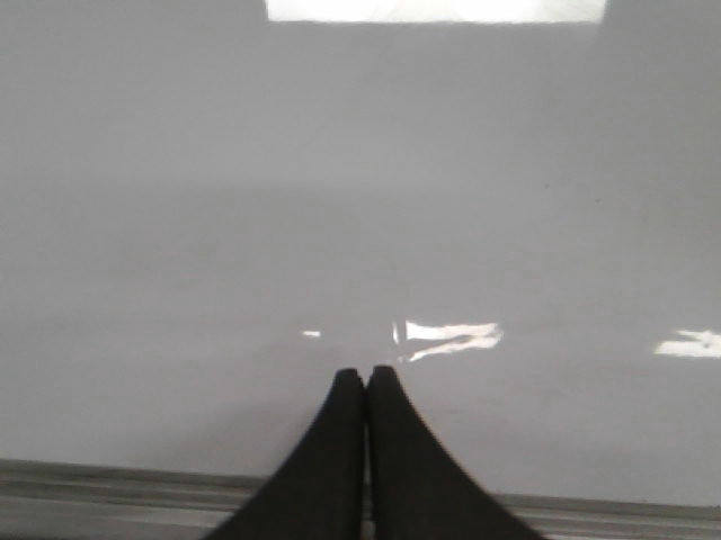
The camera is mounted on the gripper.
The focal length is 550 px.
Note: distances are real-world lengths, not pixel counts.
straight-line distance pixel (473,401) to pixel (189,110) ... 0.109 m
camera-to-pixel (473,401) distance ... 0.145 m
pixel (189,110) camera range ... 0.151 m
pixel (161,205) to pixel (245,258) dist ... 0.027 m
